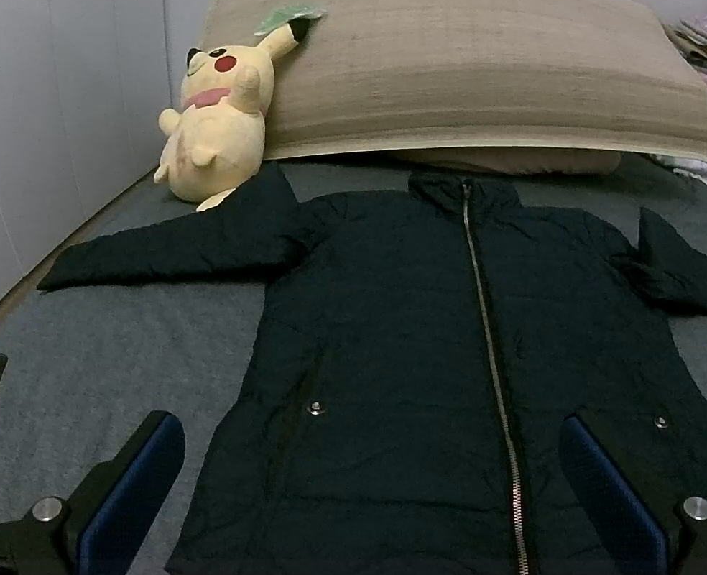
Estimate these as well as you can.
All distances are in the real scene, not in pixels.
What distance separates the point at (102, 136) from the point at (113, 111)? 11.0 cm
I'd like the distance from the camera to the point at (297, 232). 50.6 cm
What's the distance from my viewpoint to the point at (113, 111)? 139.7 cm
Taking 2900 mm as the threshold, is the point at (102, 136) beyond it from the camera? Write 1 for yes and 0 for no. 0
